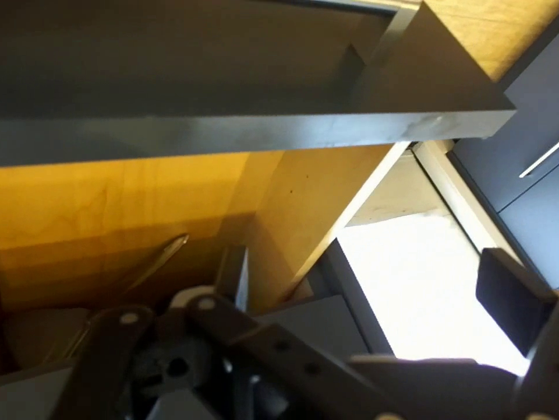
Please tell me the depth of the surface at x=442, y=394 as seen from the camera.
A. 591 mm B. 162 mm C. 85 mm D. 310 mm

C

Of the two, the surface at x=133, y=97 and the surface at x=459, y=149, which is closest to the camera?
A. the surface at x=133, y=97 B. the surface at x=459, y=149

A

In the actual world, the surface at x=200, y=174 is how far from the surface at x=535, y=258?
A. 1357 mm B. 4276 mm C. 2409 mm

A

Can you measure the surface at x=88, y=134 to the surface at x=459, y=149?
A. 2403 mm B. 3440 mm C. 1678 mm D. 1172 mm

C

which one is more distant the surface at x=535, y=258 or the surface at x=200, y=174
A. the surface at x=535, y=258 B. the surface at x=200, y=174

A

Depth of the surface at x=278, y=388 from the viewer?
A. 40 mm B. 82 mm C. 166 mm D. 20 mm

B

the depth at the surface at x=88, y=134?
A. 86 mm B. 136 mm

B

